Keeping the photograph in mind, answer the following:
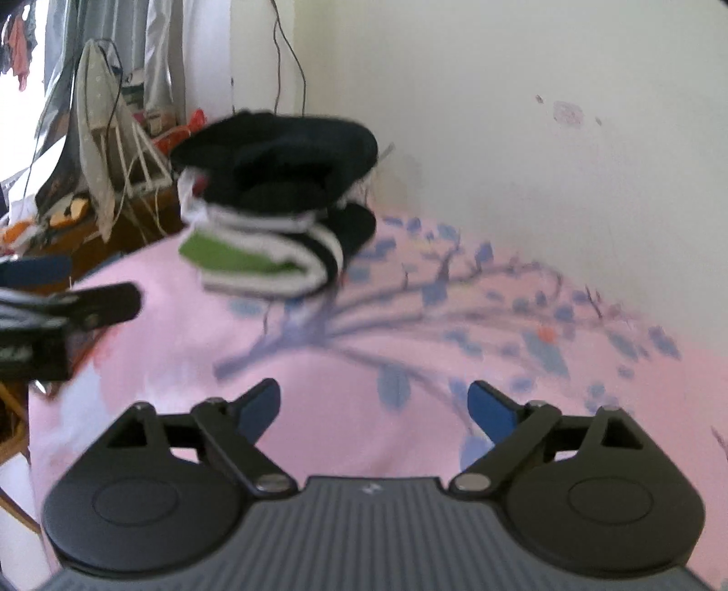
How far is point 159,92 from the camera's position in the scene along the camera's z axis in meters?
0.711

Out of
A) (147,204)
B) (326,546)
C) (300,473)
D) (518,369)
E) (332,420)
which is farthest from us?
(147,204)

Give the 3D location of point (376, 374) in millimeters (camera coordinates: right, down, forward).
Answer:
(2, 55, 261)

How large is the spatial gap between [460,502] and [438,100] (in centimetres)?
48.9

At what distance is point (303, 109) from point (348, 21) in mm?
226

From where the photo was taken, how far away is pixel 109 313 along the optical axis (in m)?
0.103

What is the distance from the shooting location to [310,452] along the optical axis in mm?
203

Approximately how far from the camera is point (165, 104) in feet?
2.450

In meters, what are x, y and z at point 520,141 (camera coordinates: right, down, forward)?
(0.182, -0.202, 0.356)

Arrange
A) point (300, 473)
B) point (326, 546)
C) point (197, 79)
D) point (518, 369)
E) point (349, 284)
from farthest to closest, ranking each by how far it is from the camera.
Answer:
point (197, 79) > point (349, 284) > point (518, 369) > point (300, 473) > point (326, 546)

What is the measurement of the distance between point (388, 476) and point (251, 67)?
0.725 m

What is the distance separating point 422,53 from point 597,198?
1.029ft

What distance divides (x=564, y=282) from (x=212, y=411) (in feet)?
1.385

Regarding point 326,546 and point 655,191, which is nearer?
point 326,546

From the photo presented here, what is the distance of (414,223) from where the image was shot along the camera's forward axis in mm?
517

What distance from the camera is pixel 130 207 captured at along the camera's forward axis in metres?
0.534

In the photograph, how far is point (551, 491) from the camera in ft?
0.163

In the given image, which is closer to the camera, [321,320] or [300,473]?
[300,473]

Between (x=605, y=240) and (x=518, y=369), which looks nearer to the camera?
(x=518, y=369)

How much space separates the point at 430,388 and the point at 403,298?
12.1 cm

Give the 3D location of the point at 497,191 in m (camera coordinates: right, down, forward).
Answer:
(0.164, -0.151, 0.414)

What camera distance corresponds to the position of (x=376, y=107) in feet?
1.622

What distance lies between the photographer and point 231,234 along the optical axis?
303 mm
